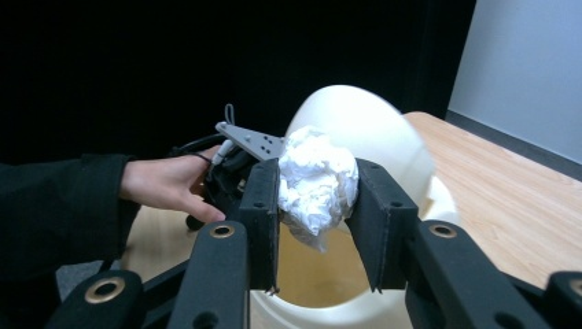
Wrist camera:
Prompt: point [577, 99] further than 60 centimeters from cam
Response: yes

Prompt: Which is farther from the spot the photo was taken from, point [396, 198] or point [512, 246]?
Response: point [512, 246]

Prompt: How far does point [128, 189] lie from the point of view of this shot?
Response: 29 centimeters

